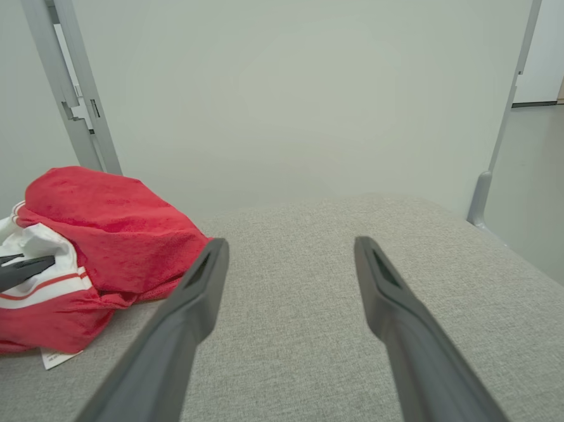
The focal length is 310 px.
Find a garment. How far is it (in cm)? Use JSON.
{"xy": [108, 229], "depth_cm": 25.7}
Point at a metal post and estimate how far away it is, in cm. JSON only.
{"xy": [70, 90], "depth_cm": 60.2}
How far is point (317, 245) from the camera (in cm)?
36.0
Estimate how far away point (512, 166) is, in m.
1.747
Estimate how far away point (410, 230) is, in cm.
38.9
